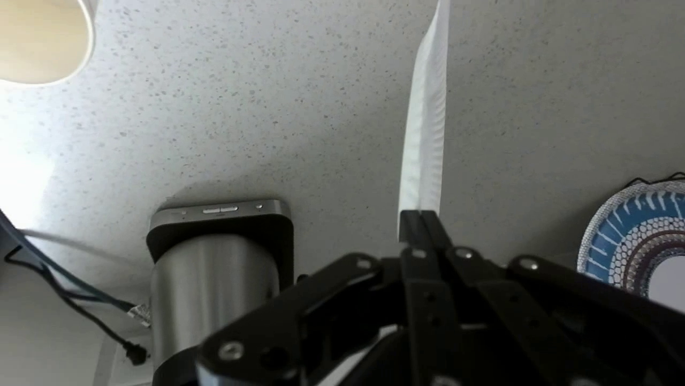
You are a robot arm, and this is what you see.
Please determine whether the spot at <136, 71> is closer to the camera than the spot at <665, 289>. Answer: yes
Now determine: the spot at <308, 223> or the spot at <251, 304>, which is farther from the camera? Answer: spot at <308, 223>
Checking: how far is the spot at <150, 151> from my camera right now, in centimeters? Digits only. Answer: 42.0
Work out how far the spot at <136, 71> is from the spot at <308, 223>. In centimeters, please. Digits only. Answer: 28.5
